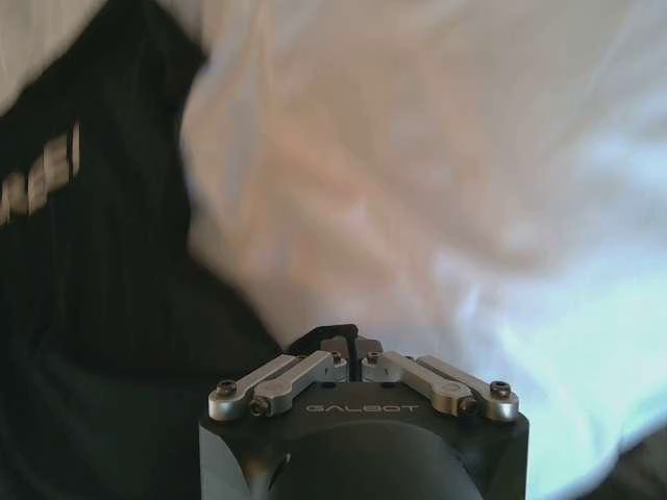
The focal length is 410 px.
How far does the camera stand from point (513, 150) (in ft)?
0.763

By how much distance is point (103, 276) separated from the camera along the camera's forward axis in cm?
37.9

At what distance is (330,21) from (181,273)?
0.237 metres

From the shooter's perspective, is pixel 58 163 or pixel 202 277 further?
pixel 58 163

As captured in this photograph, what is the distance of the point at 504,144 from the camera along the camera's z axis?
0.235m

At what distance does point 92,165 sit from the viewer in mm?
434

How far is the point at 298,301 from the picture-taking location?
0.287m

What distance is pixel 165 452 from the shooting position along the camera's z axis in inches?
11.85

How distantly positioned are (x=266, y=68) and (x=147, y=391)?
0.928 ft

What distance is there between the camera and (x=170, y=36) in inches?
16.08

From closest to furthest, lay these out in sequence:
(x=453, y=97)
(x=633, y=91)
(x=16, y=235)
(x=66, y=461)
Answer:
(x=633, y=91)
(x=453, y=97)
(x=66, y=461)
(x=16, y=235)

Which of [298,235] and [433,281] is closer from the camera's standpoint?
[433,281]

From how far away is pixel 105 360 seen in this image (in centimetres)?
35.2

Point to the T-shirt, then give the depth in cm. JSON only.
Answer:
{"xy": [94, 260], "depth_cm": 39.1}

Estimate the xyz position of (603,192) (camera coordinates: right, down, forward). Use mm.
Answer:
(145, -32, 213)

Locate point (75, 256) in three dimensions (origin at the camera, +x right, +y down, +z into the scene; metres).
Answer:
(-0.254, 0.003, 0.406)

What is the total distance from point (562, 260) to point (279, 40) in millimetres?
280

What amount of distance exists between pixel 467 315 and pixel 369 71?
0.182 metres
